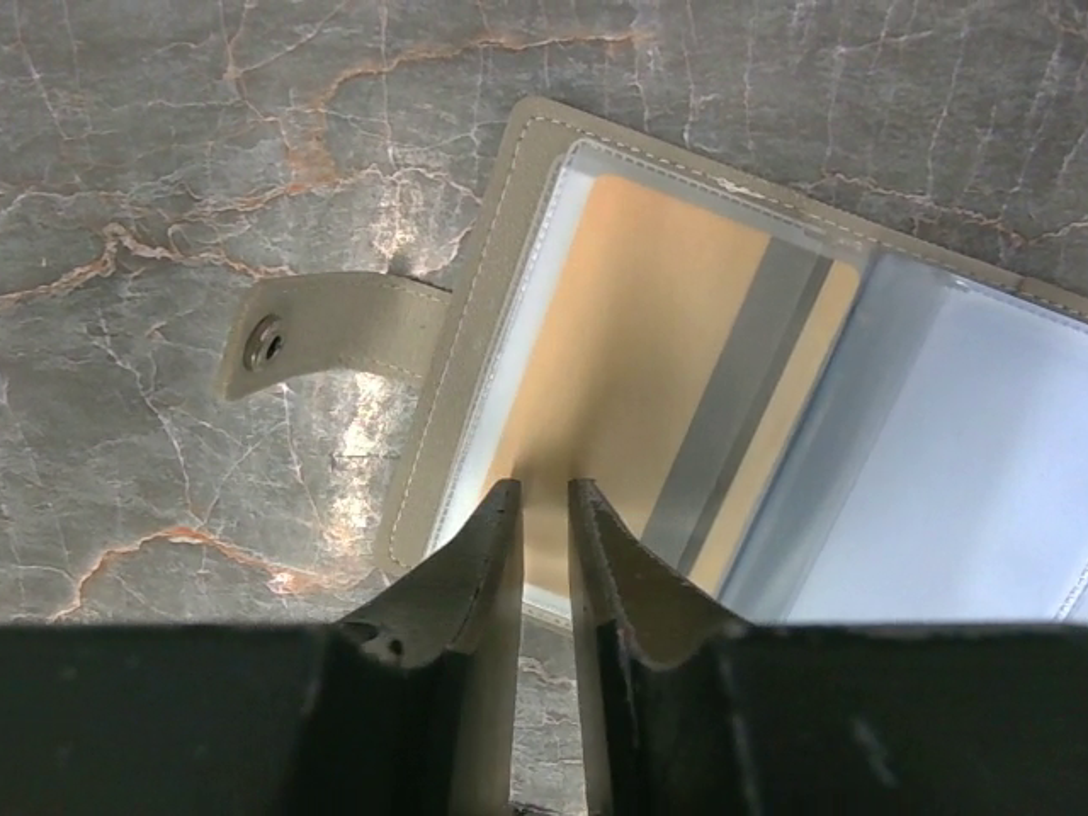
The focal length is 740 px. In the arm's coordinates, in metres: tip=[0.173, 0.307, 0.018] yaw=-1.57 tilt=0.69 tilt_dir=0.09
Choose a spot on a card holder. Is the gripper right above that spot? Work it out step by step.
Card holder: pixel (883, 432)
Going straight down, the gripper lands at: (548, 488)
Gap right in the image ≈ 0.065 m
Gap up in the image ≈ 0.014 m
Image right, in the arm's axes = (cos(yaw), sin(yaw)) = (cos(-1.57), sin(-1.57)) = (0.001, -1.000)
Image up, in the arm's axes = (-sin(yaw), cos(yaw)) = (1.000, 0.001)
Move = gap right × image right + gap up × image up = 0.065 × (0.001, -1.000) + 0.014 × (1.000, 0.001) = (0.014, -0.065) m
Target = tip + move = (0.173, 0.307) + (0.014, -0.065) = (0.187, 0.242) m
Distance to move = √(0.014² + (-0.065)²) = 0.066 m
Lined up (within 0.02 m)? 0.066 ≥ 0.02, so no
